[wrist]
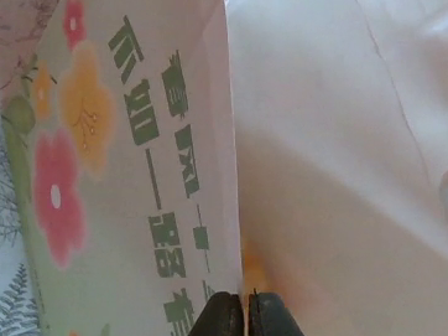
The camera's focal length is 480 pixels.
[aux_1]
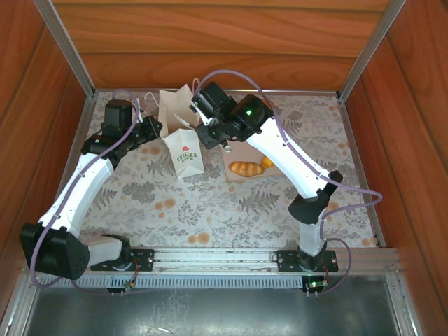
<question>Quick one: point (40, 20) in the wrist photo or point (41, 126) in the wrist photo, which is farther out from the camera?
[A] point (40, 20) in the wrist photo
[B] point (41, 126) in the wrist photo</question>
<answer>A</answer>
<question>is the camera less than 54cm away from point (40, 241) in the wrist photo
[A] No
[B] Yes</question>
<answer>B</answer>
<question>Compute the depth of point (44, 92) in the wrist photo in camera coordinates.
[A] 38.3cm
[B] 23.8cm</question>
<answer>B</answer>
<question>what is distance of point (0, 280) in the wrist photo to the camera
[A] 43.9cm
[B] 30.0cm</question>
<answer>B</answer>
